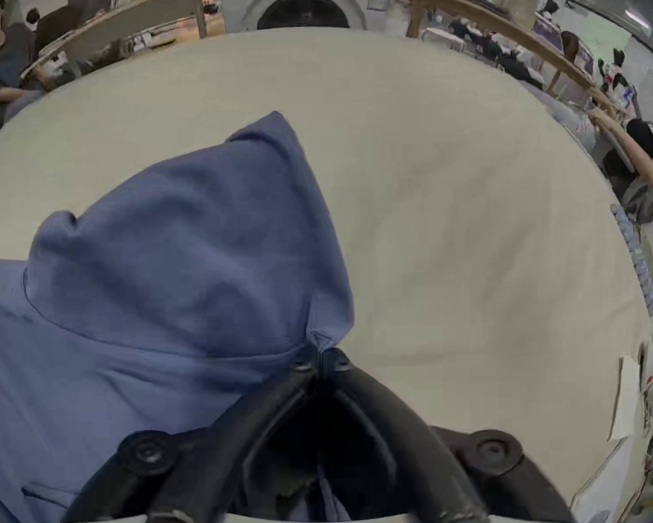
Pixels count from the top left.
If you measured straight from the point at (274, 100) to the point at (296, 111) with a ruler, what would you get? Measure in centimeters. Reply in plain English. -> About 3.6 cm, straight-line.
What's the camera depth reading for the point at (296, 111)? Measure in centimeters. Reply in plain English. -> 20.3 cm from the camera.
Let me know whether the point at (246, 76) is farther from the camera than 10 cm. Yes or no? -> yes
